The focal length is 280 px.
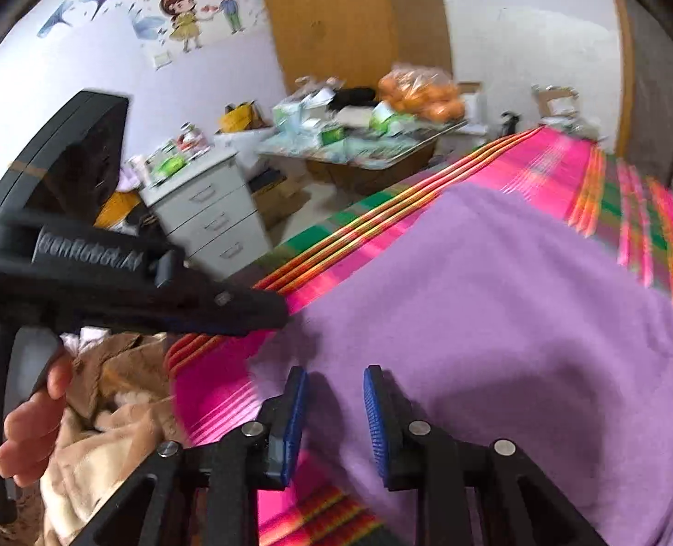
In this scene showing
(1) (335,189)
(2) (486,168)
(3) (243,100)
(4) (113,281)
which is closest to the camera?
(4) (113,281)

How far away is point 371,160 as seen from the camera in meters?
0.647

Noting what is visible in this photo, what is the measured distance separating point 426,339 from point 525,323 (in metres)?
0.056

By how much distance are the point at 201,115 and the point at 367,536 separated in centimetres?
164.1

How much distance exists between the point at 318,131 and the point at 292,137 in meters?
0.163

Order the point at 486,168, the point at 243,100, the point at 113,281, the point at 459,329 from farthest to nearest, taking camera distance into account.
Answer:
the point at 243,100
the point at 486,168
the point at 459,329
the point at 113,281

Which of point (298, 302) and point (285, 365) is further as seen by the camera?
point (298, 302)

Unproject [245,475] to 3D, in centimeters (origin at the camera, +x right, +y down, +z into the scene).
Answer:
(-2.3, 4.9, 5.4)

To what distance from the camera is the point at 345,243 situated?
0.218 meters

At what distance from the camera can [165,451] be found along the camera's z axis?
0.057 metres

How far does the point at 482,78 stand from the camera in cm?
111.4

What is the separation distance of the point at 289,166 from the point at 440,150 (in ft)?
2.939

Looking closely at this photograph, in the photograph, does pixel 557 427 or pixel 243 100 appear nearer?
pixel 557 427

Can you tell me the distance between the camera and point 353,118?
33.04 inches

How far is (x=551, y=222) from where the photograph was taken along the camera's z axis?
6.28 inches

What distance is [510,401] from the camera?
0.100m

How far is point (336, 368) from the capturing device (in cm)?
13.0

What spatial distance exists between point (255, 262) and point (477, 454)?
0.203 meters

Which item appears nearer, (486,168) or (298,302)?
(298,302)

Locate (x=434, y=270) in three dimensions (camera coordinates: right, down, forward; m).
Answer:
(0.056, -0.002, 0.156)

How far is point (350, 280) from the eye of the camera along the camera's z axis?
163 mm

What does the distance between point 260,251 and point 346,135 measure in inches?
27.57

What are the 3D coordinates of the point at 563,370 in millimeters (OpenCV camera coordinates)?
(114, 45, 102)
